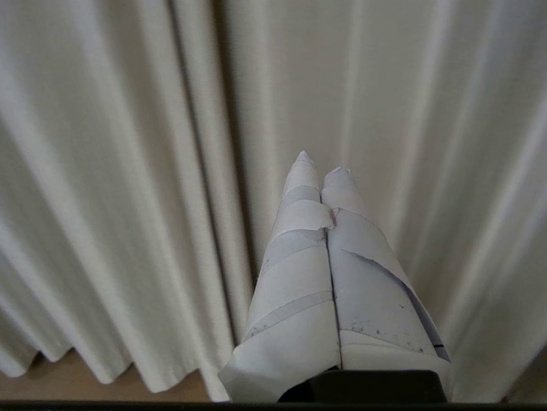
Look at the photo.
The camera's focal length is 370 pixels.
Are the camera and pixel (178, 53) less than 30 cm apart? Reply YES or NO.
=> NO
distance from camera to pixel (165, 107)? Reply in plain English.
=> The z-distance from the camera to pixel (165, 107) is 51.7 cm.
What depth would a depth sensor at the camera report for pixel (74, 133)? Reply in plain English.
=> From the lens, pixel (74, 133) is about 58.7 cm away.
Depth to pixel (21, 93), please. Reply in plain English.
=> Looking through the camera, pixel (21, 93) is about 52.4 cm away.
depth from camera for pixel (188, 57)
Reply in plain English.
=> The image puts pixel (188, 57) at a depth of 48.5 cm.
